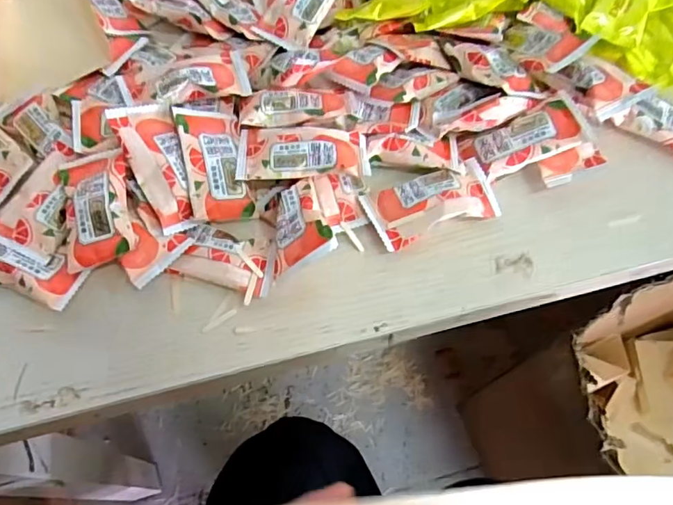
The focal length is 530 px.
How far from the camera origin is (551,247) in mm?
325

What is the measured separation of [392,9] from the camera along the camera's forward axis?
0.352 metres

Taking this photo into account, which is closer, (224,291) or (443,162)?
(224,291)

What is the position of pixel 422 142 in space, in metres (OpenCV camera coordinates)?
(0.050, -0.064, 0.329)

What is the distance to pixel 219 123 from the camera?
0.317 metres

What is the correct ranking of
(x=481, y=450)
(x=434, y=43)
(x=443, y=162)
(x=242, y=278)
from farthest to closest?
(x=481, y=450)
(x=434, y=43)
(x=443, y=162)
(x=242, y=278)

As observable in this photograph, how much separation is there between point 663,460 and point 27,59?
3.083ft

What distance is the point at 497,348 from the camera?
1.050 meters

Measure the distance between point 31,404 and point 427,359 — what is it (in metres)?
0.842

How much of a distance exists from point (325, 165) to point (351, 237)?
0.142 feet

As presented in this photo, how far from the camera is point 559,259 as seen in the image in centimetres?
32.4

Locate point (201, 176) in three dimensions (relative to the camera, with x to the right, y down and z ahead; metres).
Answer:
(-0.076, -0.042, 0.296)

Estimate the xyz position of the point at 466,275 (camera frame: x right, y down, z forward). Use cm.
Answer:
(7.3, 1.4, 31.0)

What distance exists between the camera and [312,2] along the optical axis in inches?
13.98

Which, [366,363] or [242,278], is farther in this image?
[366,363]

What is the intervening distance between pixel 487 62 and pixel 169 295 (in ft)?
0.781

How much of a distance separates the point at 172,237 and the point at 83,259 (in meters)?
0.048

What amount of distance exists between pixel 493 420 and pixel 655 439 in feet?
0.762

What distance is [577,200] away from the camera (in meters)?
0.336

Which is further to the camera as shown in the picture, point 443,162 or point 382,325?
point 443,162

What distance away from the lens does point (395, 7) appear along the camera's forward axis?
0.352m

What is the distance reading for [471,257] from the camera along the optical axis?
1.031 ft

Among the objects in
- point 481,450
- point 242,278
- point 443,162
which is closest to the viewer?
point 242,278
